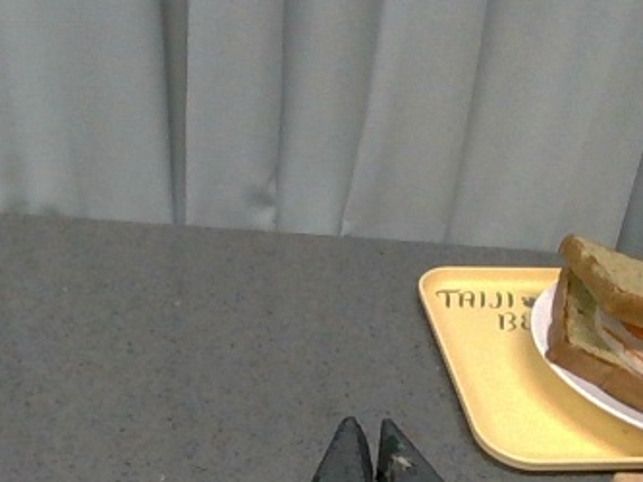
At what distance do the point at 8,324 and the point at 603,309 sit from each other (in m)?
0.419

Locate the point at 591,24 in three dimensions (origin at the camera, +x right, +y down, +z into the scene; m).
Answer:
(0.211, -0.169, 0.627)

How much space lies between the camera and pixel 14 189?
2.305 feet

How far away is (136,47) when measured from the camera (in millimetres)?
631

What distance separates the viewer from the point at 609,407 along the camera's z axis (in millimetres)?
479

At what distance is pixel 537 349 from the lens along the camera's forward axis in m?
0.587

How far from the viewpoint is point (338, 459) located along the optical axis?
0.284 ft

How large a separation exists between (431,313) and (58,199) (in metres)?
0.356

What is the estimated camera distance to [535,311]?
559 mm

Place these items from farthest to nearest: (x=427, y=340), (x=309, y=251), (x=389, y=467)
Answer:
(x=309, y=251), (x=427, y=340), (x=389, y=467)

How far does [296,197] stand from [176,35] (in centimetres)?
17.4

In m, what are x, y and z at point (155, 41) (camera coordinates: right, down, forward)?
(-0.135, -0.160, 0.631)

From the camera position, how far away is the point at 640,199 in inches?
28.55

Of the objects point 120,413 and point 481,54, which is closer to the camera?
point 120,413

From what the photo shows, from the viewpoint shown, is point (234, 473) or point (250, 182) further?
point (250, 182)

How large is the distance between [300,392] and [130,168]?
0.283m

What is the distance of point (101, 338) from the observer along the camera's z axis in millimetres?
554

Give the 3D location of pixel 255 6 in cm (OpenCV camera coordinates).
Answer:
(-5.1, -18.1, 61.1)

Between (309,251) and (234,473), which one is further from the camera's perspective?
(309,251)

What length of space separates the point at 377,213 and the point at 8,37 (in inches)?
13.62

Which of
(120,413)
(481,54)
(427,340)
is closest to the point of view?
(120,413)

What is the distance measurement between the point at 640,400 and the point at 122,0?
1.570ft

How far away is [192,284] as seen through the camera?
632mm
